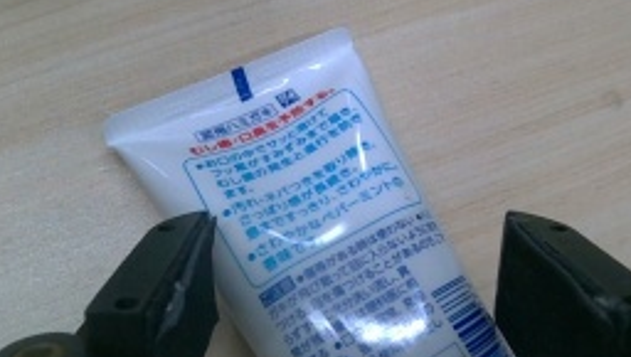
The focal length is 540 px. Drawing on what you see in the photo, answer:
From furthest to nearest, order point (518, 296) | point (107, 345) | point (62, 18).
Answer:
point (62, 18)
point (518, 296)
point (107, 345)

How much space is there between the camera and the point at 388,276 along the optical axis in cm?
8.4

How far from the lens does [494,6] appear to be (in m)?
0.15

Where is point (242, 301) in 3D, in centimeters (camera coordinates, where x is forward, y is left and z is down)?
(8.6, 1.2, 2.0)

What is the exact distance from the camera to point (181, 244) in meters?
0.08

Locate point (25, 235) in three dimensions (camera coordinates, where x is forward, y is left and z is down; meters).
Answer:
(0.115, 0.064, 0.012)

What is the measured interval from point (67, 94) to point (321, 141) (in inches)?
2.60

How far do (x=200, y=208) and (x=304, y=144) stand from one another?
22mm

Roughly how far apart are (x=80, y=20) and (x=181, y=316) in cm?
9.0

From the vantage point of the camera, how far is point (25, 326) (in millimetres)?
111

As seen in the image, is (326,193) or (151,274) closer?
(151,274)

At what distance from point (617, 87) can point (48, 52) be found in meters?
0.15

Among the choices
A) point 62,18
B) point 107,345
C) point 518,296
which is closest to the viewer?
point 107,345

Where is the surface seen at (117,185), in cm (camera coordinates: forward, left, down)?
(12.2, 4.6, 0.2)

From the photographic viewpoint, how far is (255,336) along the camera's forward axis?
0.279 feet

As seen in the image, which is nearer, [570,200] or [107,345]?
[107,345]

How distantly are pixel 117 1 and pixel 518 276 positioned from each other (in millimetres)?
112

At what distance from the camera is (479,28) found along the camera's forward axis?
15.2 centimetres

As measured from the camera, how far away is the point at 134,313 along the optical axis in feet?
0.20

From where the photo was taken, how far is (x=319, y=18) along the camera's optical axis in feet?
0.47

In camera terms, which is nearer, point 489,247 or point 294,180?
point 294,180

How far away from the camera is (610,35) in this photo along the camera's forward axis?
0.525ft

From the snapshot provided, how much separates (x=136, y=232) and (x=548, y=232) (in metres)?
0.09
